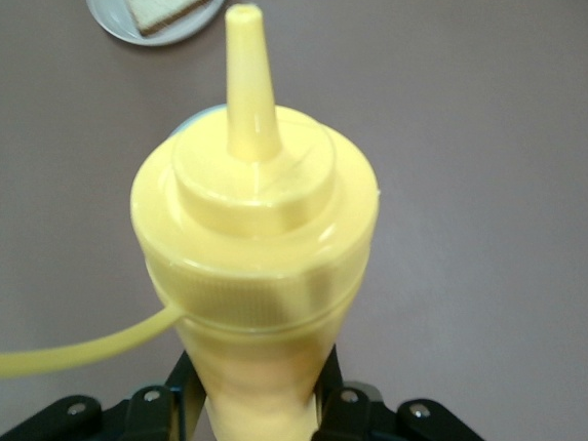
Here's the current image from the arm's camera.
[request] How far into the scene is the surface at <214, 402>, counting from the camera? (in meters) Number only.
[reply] 0.133
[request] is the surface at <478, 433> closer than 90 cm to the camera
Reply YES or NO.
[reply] YES
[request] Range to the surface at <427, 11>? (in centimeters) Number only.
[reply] 47.4
